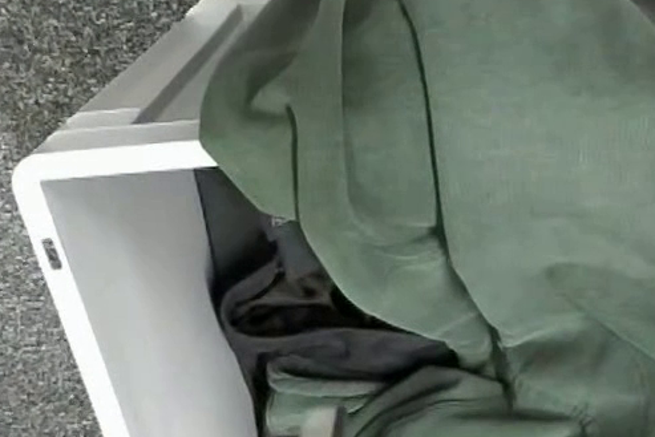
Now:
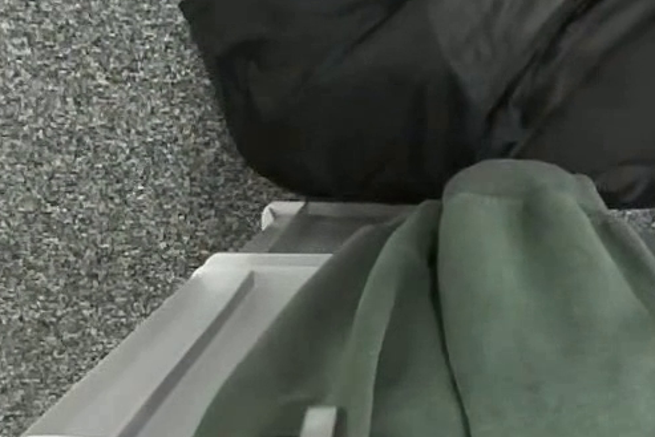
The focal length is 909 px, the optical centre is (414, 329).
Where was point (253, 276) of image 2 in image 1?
[239, 10]
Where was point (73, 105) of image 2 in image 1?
out of view
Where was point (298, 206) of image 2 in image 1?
out of view
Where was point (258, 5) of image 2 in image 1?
out of view
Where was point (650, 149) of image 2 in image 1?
out of view
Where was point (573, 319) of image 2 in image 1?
out of view
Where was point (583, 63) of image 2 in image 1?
out of view
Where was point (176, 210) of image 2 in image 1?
out of view
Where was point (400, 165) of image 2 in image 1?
out of view
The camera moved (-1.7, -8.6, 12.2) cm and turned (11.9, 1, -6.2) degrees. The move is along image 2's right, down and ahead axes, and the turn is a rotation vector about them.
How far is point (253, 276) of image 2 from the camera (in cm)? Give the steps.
Match in image 1: (239, 10)
Lens distortion: small
Without the rotation = (239, 10) rotated by (-11.9, -1, 6.2) degrees = (256, 193)
Parallax in y = 193 - 276 = -83 px
Pixels from centre = 193 - 329 = -136 px
Depth = (focal length * move down - pixels from centre * move ahead) / parallax = (909 * (-8.6) - (-136) * 12.2) / (-83) = (-7817.4 - (-1659.2)) / (-83) = -6158.2 / (-83) = 74.2 cm
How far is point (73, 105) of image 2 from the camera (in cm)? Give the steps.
Match in image 1: out of view, so can't triangulate
Depth ~ 103.1 cm
